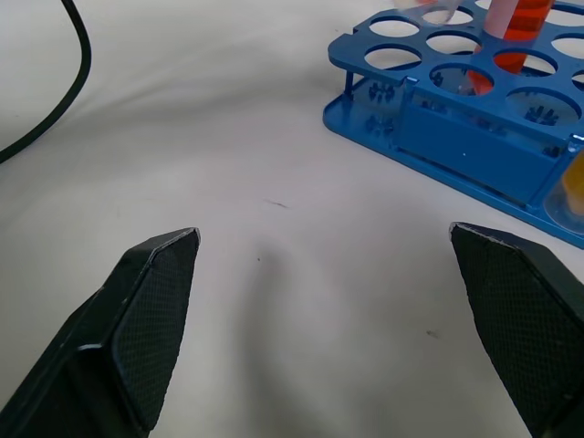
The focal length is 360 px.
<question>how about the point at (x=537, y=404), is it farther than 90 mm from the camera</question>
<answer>no</answer>
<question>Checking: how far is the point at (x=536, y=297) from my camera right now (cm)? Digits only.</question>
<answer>6.5</answer>
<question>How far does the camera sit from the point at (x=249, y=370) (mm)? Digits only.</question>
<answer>123</answer>
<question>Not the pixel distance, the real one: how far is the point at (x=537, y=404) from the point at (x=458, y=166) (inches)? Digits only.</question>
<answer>5.4</answer>
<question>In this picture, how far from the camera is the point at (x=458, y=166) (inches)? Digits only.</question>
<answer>7.1</answer>
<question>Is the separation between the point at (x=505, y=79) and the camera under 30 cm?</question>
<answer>yes</answer>
